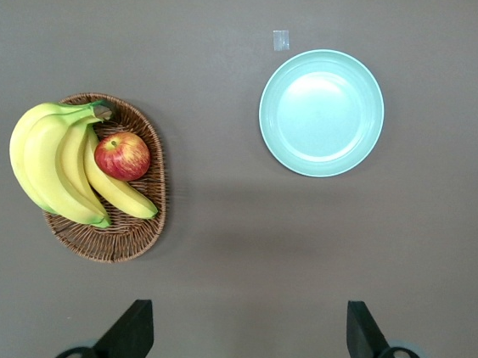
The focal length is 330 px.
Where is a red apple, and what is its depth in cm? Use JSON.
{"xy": [120, 154], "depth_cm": 48.3}
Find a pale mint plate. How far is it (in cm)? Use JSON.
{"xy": [321, 105], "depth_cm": 53.4}
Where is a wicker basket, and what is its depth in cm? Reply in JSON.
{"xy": [130, 237], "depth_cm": 56.6}
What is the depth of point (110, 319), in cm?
61.3
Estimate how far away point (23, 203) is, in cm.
56.6
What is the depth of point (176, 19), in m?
0.510
